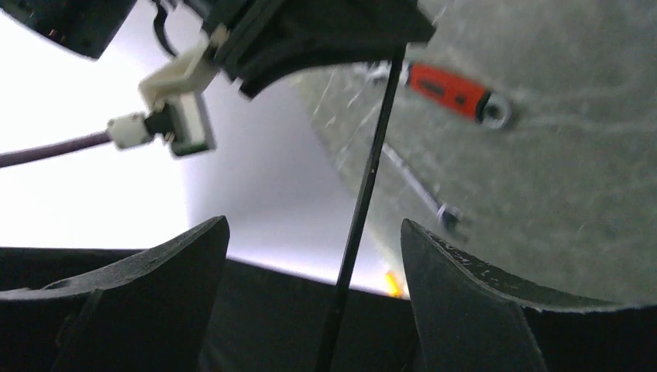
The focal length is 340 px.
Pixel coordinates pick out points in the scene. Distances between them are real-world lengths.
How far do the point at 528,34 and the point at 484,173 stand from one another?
0.515ft

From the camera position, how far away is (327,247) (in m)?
0.698

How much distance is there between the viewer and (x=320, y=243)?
694mm

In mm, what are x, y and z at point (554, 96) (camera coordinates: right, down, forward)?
(199, -80, 290)

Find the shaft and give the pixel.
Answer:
(358, 225)

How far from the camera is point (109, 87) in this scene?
1.970 feet

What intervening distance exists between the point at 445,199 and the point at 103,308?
1.494 feet

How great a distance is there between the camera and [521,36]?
29.0cm

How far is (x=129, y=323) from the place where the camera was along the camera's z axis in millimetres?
75

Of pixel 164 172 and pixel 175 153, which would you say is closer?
pixel 175 153

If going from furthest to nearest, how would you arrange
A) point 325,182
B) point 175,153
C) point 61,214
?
point 325,182 > point 61,214 > point 175,153

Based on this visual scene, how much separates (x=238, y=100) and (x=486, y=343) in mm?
681

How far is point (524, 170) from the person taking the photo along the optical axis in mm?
346

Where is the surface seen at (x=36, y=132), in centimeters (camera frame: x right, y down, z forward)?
(-48.7, -9.2, 55.2)

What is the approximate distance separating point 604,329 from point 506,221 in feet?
1.291

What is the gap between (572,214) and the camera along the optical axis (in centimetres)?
32.3

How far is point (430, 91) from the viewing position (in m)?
0.386

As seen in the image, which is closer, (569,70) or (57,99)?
(569,70)
